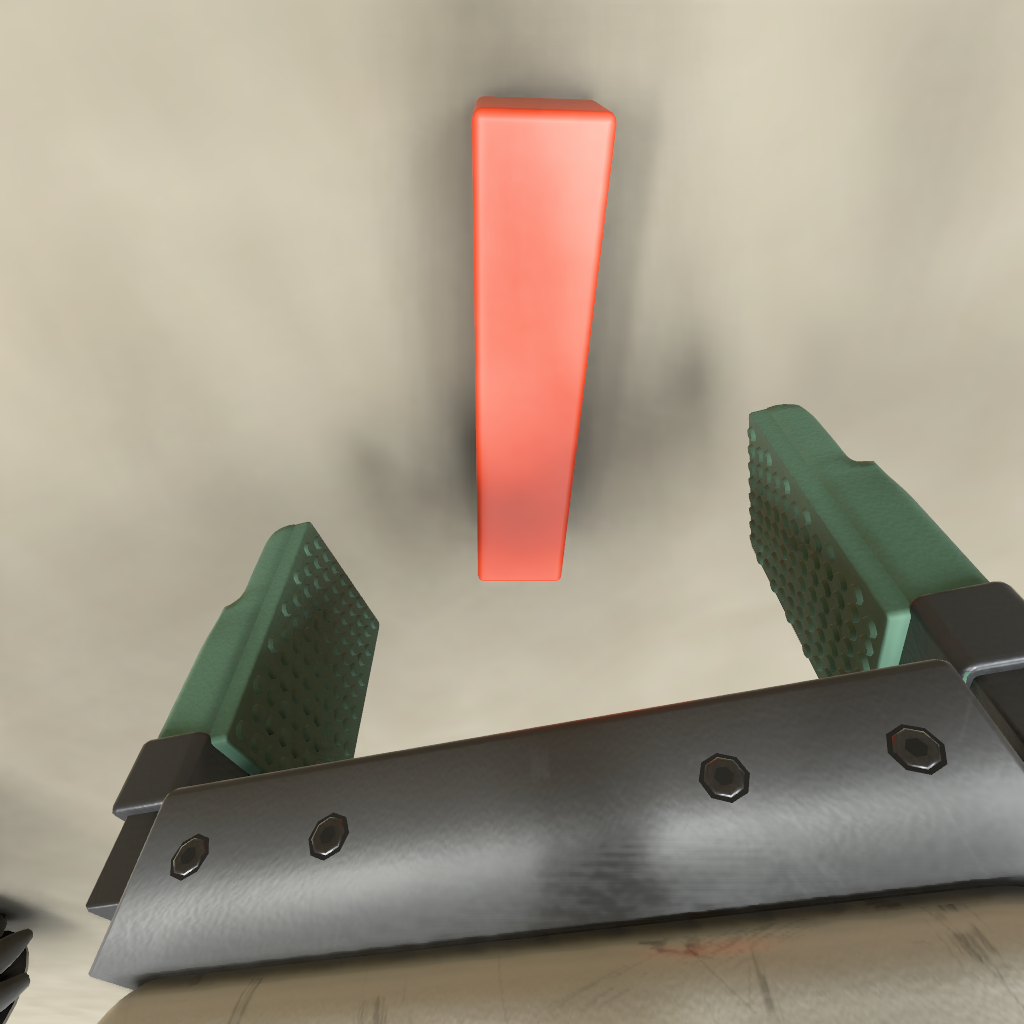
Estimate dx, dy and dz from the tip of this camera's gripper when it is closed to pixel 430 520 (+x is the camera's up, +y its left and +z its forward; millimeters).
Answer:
(2, 36, 77)

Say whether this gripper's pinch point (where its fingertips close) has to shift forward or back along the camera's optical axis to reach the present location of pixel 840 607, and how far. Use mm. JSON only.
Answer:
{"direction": "back", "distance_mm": 45}

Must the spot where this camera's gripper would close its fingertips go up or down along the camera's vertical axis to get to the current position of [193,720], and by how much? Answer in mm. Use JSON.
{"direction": "down", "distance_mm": 28}

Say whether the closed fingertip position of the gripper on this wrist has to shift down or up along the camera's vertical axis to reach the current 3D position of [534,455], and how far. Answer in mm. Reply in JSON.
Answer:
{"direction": "up", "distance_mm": 20}

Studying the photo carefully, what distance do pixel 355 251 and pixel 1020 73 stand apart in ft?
0.523

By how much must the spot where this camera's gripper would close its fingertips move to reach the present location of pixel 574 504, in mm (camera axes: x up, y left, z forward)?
(7, -17, 74)

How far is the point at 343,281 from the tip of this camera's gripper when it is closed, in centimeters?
8.7

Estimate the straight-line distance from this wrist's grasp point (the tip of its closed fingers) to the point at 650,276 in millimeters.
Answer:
79

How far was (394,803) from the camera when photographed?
0.210 feet

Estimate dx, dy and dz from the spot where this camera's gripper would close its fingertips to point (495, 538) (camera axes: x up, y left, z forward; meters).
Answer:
(-0.003, 0.011, 0.046)

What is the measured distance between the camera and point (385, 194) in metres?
0.140

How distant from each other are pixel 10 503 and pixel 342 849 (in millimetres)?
211

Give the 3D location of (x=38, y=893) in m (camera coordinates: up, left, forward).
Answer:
(-0.298, 0.370, 0.445)

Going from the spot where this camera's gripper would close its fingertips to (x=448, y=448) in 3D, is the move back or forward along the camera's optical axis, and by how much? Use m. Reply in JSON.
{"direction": "forward", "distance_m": 0.057}

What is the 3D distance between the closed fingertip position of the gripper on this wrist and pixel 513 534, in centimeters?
4.5

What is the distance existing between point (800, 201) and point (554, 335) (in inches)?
2.87

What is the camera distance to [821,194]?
14.2 centimetres

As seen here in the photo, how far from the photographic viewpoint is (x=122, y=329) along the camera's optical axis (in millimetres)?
160

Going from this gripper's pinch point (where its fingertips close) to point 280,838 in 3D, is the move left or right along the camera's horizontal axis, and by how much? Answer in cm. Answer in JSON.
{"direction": "left", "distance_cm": 3.2}

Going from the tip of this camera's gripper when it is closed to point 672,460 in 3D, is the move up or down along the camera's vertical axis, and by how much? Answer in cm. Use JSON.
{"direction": "up", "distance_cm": 2.2}
